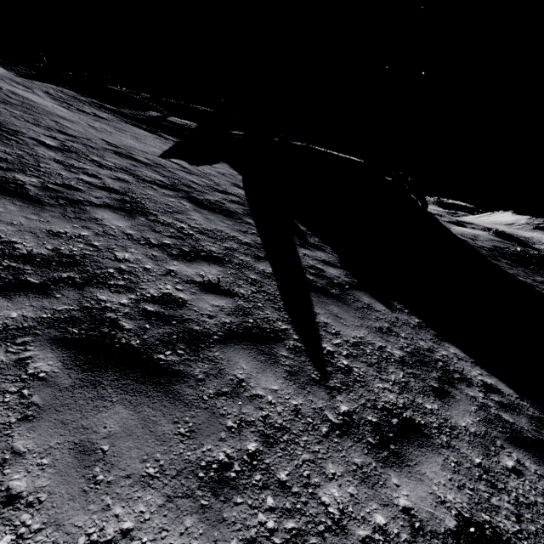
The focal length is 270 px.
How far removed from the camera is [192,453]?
2.26 m

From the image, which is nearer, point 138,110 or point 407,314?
point 407,314

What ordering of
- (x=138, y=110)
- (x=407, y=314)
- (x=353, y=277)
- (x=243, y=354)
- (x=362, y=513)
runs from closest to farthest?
(x=362, y=513), (x=243, y=354), (x=407, y=314), (x=353, y=277), (x=138, y=110)

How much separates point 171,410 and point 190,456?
0.44 m

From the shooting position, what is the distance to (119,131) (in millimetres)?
13469

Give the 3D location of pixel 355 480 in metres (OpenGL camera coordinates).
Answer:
(0.79, -1.97, -2.56)

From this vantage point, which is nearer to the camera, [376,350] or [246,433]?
[246,433]

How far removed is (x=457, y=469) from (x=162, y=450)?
325 centimetres

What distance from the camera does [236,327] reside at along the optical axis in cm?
384

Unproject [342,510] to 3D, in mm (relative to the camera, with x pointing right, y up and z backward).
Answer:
(593, -2015, -2299)

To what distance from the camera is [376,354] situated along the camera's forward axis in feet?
15.0

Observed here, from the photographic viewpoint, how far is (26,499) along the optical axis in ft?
5.57

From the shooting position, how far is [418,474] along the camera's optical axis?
2.87 m

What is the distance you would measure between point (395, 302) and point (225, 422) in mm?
5755

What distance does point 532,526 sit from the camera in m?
2.83

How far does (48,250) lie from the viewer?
3791 mm

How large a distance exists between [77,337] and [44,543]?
5.47 ft

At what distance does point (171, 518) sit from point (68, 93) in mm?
28299

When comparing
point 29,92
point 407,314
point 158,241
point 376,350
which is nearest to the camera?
point 376,350

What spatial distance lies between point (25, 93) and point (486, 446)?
66.5ft

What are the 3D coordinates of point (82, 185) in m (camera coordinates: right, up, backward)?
(-4.26, 1.94, -6.12)

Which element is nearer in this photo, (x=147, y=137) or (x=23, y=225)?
(x=23, y=225)

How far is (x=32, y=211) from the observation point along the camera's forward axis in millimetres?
4484
